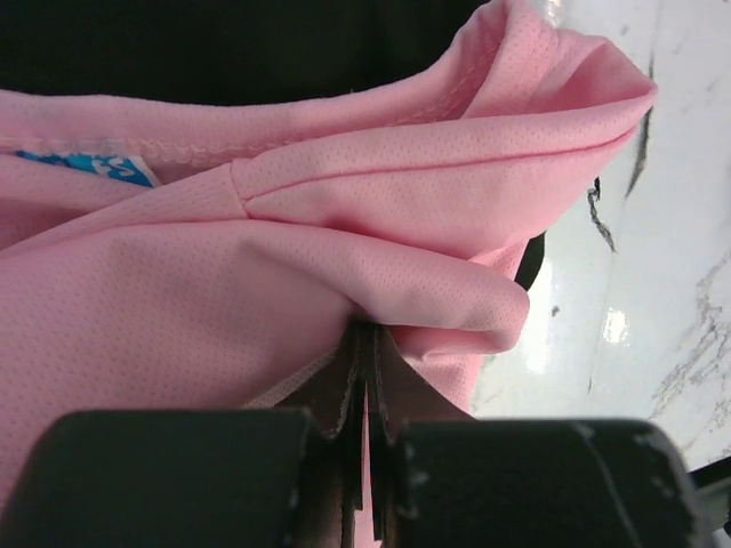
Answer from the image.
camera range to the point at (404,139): 0.114 m
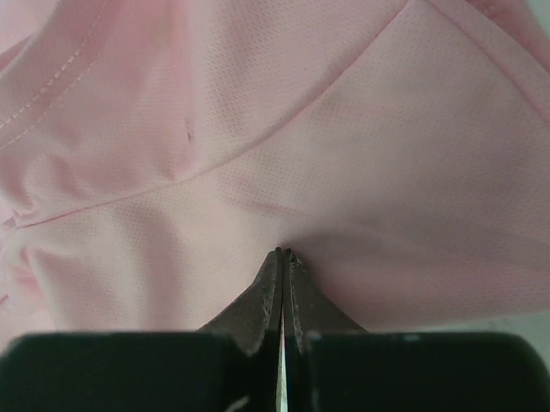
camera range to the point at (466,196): 0.120 m
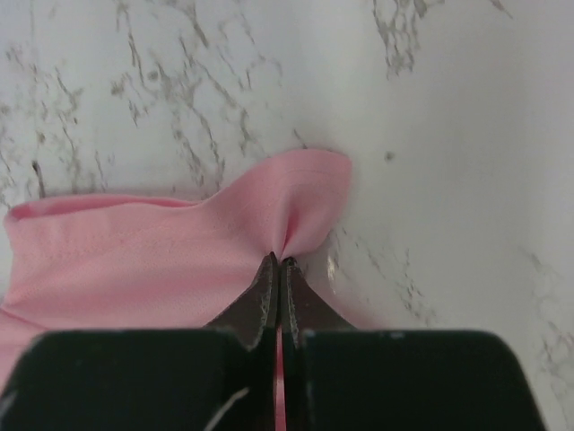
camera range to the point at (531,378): 0.165 m
